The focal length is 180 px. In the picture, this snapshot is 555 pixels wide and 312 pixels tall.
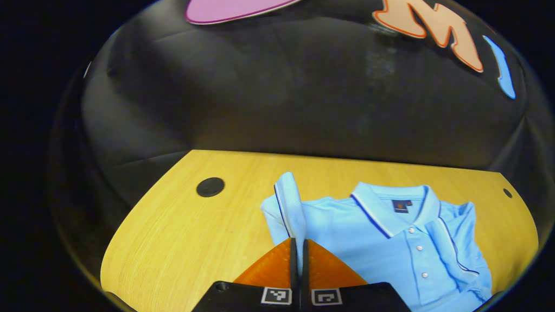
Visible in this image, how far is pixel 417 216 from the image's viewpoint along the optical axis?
183 millimetres

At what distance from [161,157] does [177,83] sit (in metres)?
0.223

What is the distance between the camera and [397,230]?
169 millimetres

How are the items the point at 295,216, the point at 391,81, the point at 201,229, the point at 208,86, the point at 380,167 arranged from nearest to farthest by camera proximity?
1. the point at 295,216
2. the point at 201,229
3. the point at 391,81
4. the point at 208,86
5. the point at 380,167

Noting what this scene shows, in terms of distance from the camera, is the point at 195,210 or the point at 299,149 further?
the point at 299,149

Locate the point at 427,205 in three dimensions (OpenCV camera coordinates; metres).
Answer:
(0.236, 0.085, 0.187)

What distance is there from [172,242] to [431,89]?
0.508m

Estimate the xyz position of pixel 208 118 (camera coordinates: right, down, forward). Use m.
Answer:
(-0.143, -0.088, 0.331)

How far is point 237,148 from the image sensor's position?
375 millimetres

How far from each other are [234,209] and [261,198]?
0.150ft

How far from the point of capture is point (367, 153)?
0.329 m

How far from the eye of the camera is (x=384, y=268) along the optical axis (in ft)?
0.412

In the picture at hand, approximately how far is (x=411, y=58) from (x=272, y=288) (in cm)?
38.0

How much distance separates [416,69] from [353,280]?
355 mm

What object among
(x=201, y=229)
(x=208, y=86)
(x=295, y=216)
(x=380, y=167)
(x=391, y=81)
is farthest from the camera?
(x=380, y=167)

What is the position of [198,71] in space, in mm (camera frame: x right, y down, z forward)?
(-154, -183, 268)

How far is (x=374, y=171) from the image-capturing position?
0.309m

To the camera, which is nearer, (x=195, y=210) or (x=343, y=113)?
(x=195, y=210)

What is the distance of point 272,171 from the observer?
1.041ft

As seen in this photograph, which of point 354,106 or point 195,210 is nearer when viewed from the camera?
point 195,210

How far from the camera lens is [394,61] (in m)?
0.203

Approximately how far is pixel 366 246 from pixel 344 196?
106 mm

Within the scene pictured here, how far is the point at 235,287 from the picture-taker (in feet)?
0.195
